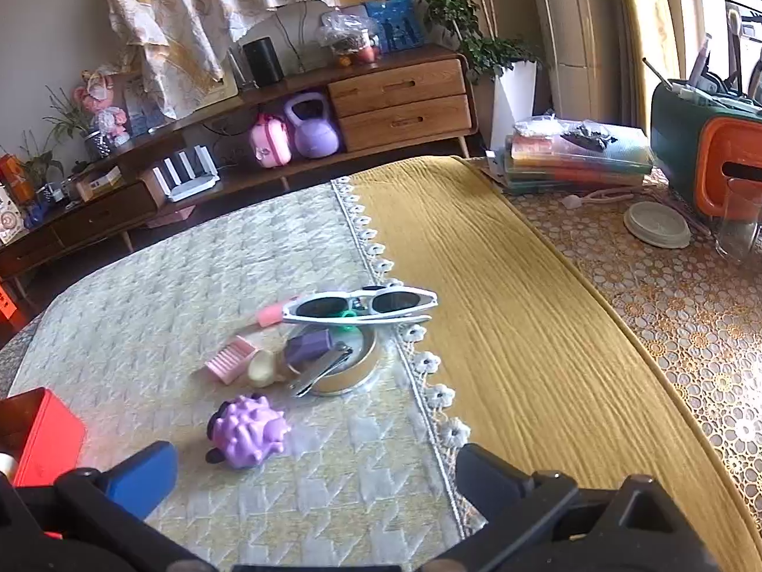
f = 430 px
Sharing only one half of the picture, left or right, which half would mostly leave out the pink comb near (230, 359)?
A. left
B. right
B.
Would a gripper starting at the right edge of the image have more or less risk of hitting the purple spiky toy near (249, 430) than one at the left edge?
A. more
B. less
B.
